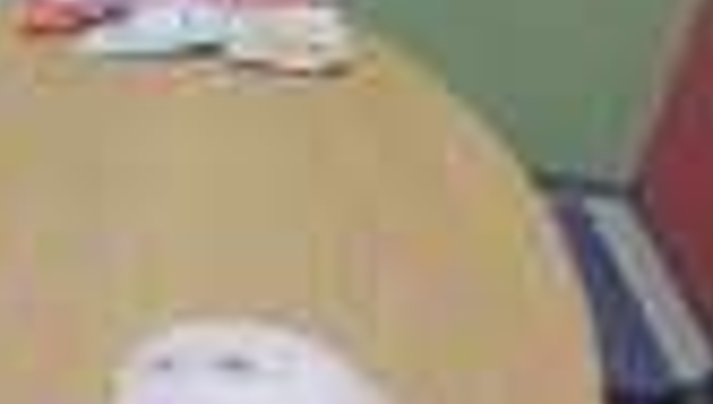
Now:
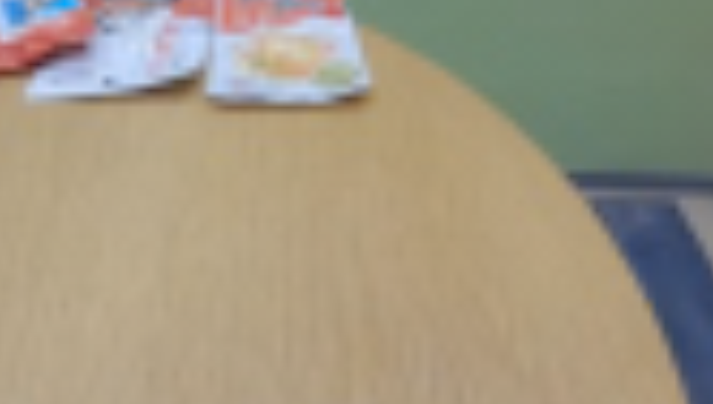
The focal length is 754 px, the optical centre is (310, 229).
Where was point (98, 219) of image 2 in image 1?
[160, 136]
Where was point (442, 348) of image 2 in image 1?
[411, 229]
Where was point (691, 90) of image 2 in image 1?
[605, 101]
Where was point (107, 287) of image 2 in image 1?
[175, 179]
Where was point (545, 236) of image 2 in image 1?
[479, 169]
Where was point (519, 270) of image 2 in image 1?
[461, 188]
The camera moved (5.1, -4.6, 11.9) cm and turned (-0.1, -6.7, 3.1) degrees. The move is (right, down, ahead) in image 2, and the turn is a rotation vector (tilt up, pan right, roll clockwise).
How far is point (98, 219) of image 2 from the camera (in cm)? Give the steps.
Same point in image 1: (160, 136)
Lens distortion: small
Corrected for the turn = (160, 136) rotated by (0.1, 6.7, -3.1) degrees = (245, 142)
Disparity in x = 245 - 98 = 147 px
Pixels from centre = 245 - 310 = -65 px
Depth = (focal length × move right - pixels from centre × move ahead) / disparity = (754 × 5.1 - (-65) × 11.9) / 147 = (3845.4 - (-773.5)) / 147 = 4618.9 / 147 = 31.4 cm
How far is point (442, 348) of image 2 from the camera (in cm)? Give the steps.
Same point in image 1: (411, 229)
Lens distortion: small
Corrected for the turn = (411, 229) rotated by (0.1, 6.7, -3.1) degrees = (502, 220)
Disparity in y = 220 - 348 = -128 px
Pixels from centre = 220 - 229 = -9 px
Depth = (focal length × move down - pixels from centre × move ahead) / disparity = (754 × (-4.6) - (-9) × 11.9) / (-128) = (-3468.4 - (-107.1)) / (-128) = -3361.3 / (-128) = 26.3 cm
